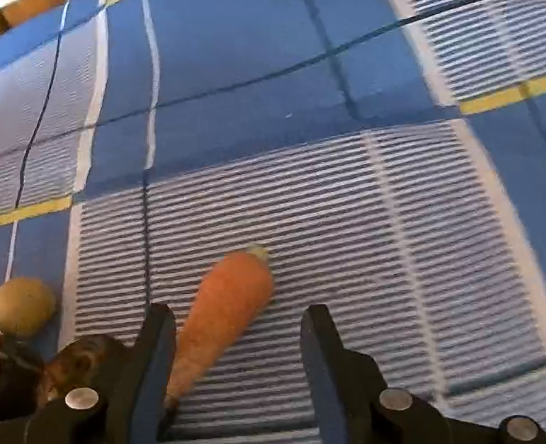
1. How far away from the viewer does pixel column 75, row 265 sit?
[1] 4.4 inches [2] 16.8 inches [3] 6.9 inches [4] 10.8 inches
[3]
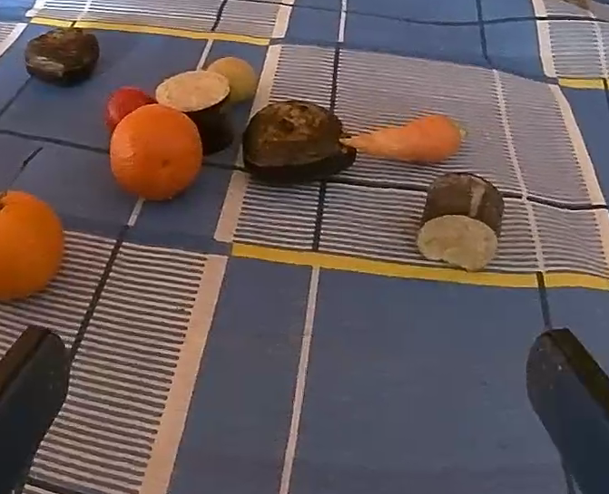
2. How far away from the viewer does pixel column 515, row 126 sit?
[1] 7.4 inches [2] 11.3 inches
[2]
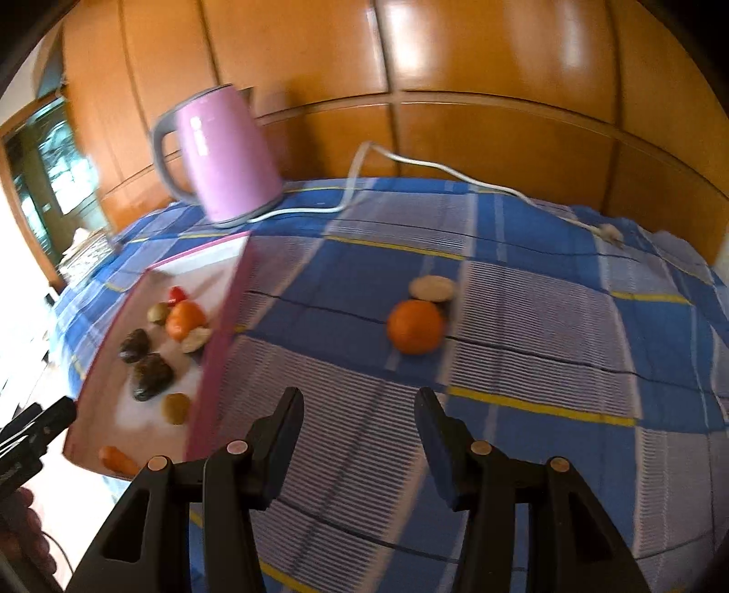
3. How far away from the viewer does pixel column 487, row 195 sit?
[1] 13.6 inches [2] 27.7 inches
[1]
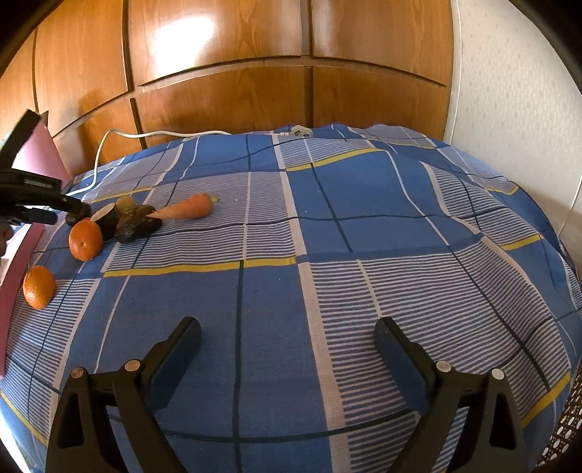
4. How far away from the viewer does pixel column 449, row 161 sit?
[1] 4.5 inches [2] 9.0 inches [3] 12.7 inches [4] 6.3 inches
[3]
